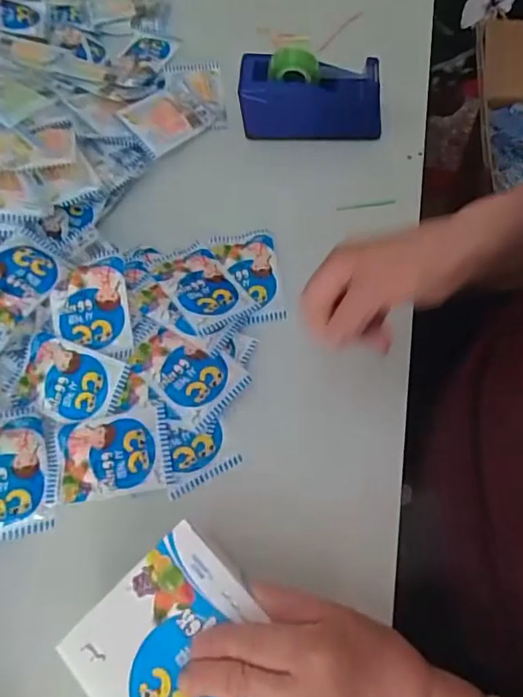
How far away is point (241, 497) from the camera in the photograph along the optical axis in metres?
0.449

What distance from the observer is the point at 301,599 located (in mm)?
335

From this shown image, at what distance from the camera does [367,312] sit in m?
0.372

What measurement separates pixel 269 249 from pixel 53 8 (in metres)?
0.447

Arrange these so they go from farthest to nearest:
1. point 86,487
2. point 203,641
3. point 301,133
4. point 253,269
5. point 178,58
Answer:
1. point 178,58
2. point 301,133
3. point 253,269
4. point 86,487
5. point 203,641

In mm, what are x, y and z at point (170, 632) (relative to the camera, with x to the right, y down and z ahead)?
(-54, 173, 342)

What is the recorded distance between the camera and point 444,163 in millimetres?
1346

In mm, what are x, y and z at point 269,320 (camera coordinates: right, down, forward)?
(9, -27, 495)

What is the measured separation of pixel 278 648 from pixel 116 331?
283mm

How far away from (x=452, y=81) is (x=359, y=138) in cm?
39.7

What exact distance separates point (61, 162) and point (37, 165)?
0.070 ft

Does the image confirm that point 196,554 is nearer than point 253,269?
Yes

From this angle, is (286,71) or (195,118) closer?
(286,71)

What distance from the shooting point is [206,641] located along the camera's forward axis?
33.4 centimetres

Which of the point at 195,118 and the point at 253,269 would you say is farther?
the point at 195,118

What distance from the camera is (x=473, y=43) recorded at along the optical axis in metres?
0.763

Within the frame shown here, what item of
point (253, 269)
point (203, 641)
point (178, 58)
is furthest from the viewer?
point (178, 58)

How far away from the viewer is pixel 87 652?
0.344 metres

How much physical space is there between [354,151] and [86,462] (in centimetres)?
41.4

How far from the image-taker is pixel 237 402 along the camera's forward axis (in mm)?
460

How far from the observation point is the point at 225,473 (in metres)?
0.447

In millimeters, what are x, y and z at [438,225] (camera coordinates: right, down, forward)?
(126, -87, 357)

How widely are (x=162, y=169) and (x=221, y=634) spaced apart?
1.488 feet
